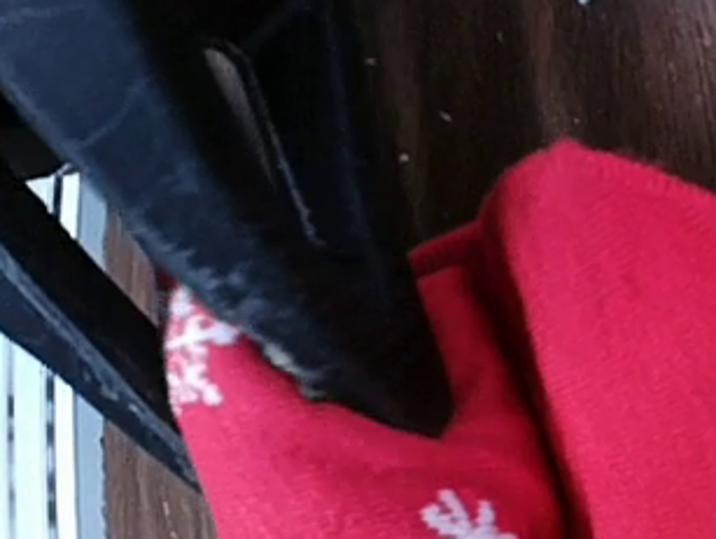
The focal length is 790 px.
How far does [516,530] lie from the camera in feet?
0.248

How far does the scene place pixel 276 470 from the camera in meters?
0.077

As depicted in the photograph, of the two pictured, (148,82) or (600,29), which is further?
(600,29)

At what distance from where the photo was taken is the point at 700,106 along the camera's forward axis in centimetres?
9.1

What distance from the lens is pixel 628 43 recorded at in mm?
99

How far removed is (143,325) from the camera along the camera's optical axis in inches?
3.46

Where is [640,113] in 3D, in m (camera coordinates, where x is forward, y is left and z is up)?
(0.097, -0.036, 0.020)

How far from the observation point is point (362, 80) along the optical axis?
0.337ft

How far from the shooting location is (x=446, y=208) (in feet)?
0.387

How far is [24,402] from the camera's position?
8.41 inches

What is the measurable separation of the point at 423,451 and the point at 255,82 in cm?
5.5

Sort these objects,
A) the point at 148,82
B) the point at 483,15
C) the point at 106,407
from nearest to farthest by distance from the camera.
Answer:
1. the point at 148,82
2. the point at 106,407
3. the point at 483,15

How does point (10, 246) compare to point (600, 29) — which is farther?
point (600, 29)

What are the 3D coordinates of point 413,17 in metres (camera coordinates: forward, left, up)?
(0.126, -0.009, 0.042)

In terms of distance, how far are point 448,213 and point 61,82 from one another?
6.4 centimetres

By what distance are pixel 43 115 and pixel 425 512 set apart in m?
0.053

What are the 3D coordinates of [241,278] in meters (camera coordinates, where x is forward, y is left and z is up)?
(0.075, 0.011, -0.001)

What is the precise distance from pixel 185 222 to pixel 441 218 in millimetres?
53

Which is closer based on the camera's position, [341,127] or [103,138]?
[103,138]

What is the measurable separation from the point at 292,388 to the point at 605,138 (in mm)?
53

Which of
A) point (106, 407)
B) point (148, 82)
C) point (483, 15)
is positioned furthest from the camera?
point (483, 15)

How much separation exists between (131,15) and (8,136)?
34 mm

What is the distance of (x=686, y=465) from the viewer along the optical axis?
0.235ft
